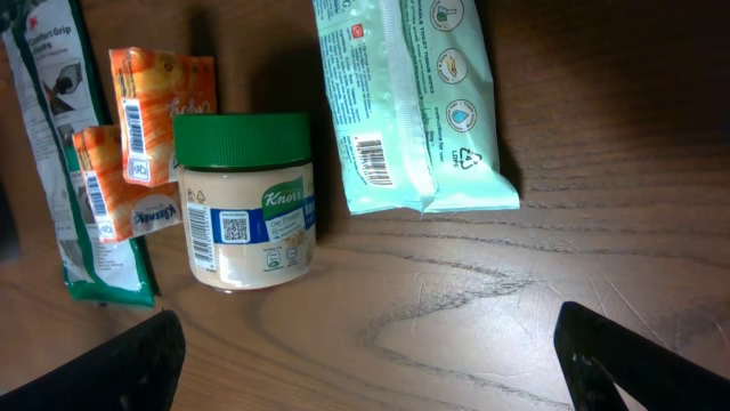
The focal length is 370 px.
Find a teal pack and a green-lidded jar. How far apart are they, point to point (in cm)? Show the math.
Teal pack: at (408, 80), depth ~ 15.0 cm
Green-lidded jar: at (244, 152), depth ~ 15.9 cm
Offset across the image ~ 7.5 cm
Depth offset = 15.9 - 15.0 = 0.9 cm
Total distance = sqrt(offset across the image**2 + depth offset**2) = sqrt(7.5**2 + 0.9**2) = 7.6 cm
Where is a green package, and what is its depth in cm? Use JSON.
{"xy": [43, 30], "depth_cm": 29.4}
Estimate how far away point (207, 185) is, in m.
0.162
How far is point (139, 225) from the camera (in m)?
0.250
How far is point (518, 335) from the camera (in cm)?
17.9
